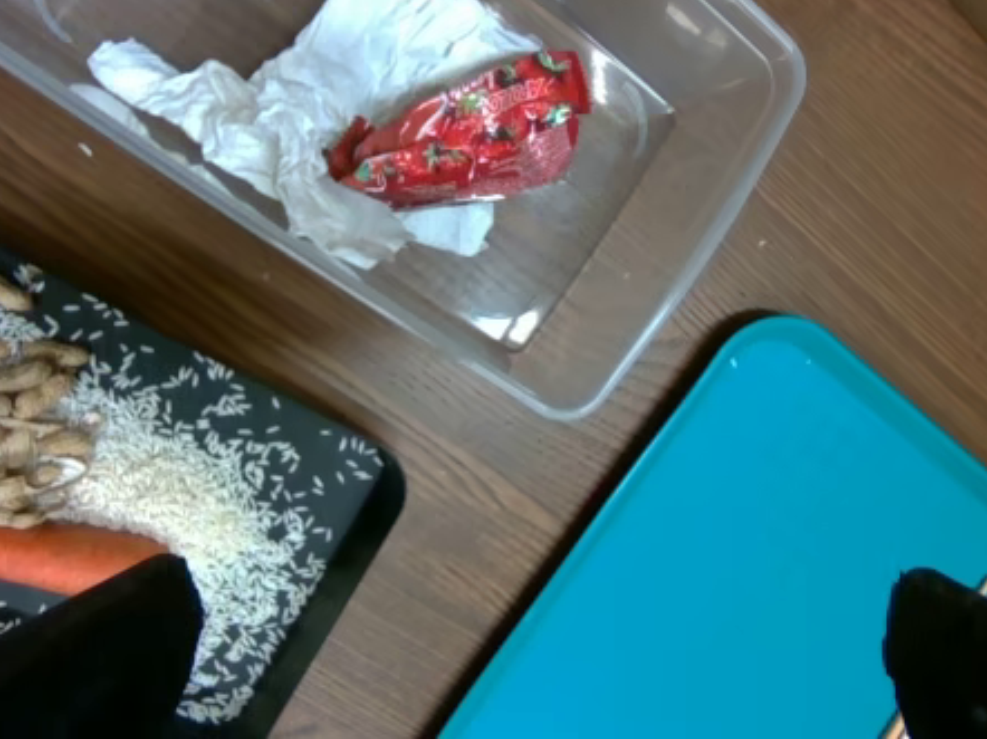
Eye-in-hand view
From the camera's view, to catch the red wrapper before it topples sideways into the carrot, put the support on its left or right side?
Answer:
Left.
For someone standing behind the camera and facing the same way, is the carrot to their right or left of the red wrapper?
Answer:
Left.
